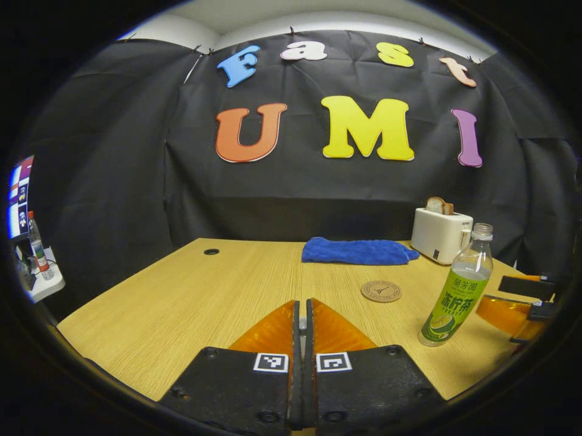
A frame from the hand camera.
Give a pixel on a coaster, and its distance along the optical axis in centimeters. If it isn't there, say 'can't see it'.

(x=381, y=292), 34.4 cm

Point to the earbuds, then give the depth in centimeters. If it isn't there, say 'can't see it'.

can't see it

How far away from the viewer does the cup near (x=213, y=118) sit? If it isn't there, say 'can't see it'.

can't see it

